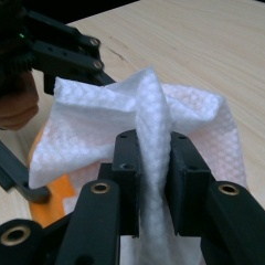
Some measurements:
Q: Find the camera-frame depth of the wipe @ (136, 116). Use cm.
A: 9.6 cm
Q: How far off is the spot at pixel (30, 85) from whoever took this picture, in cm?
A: 19.4 cm
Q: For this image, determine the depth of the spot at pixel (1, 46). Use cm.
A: 15.1 cm
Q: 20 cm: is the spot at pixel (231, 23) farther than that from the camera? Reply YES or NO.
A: YES
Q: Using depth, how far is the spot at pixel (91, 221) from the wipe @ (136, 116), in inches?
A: 2.0 in
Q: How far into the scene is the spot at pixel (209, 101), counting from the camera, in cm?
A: 10.7 cm
